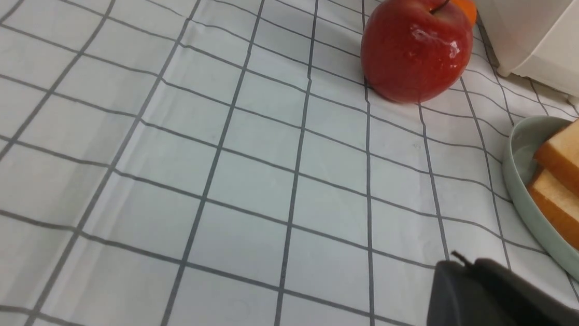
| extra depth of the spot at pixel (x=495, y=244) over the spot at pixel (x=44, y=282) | 10.3 cm |
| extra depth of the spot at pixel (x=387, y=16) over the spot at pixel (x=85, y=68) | 4.7 cm |
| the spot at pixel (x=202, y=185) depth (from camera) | 23.0 cm |
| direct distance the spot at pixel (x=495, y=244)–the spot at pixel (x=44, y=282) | 23.7 cm |
